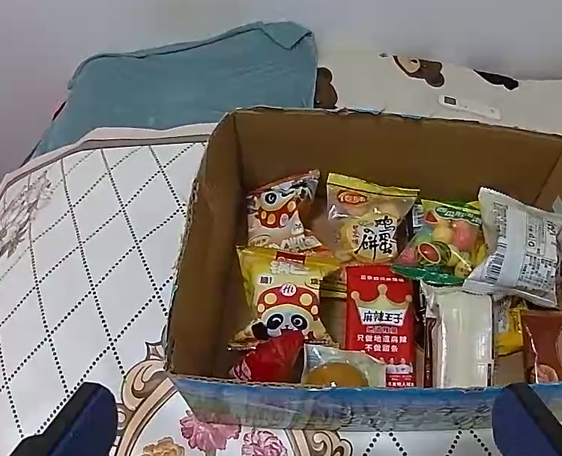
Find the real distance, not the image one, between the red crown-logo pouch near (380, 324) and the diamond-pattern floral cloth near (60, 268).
307 millimetres
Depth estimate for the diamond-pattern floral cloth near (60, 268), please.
420 millimetres
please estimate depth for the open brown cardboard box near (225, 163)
408 millimetres
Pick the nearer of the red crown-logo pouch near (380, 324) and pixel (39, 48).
the red crown-logo pouch near (380, 324)
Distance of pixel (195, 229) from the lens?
325 millimetres
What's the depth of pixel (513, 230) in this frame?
322 millimetres
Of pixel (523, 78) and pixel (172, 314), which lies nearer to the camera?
pixel (172, 314)
